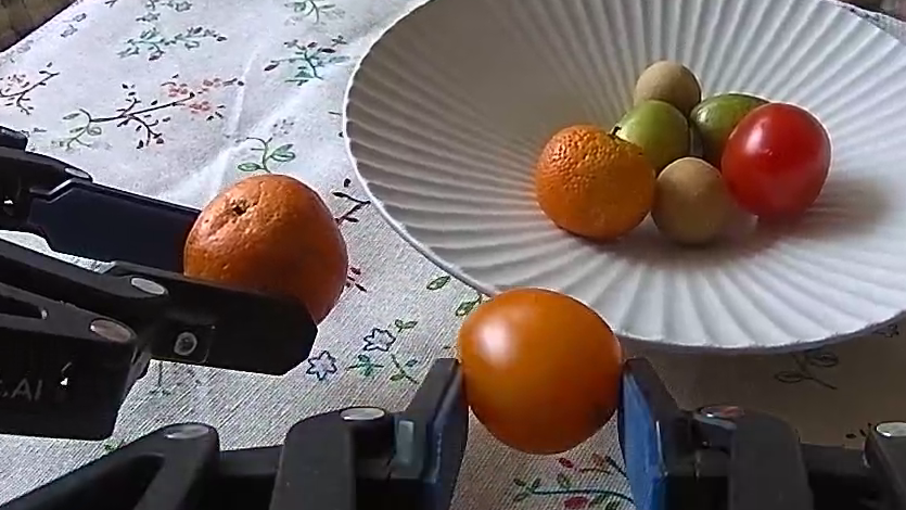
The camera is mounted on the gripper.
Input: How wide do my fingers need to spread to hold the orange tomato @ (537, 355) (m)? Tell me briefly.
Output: About 0.027 m, judging by the image.
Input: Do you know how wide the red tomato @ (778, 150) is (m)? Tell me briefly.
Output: 0.032 m
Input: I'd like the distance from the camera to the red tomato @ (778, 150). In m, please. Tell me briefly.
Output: It's 0.233 m away.
